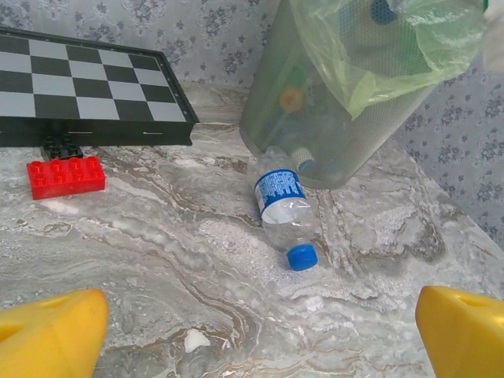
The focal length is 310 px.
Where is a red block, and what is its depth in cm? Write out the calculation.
Pixel: (65, 176)
Edge pixels: (64, 159), (69, 194)
Size in pixels = sqrt((69 - 64)**2 + (194 - 159)**2) = 35 px
Actual size ~ 3.7 cm
Distance = focal length * actual size / size in pixels = 310 * 3.7 / 35 = 32.8 cm
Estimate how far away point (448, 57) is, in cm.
30.1
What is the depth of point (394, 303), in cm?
37.0
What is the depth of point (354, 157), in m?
0.427
